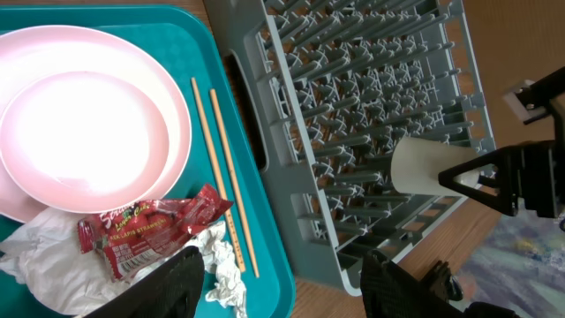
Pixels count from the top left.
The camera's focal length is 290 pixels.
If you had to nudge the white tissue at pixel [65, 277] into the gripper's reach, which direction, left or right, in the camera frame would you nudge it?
right

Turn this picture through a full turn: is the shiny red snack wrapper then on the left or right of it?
left

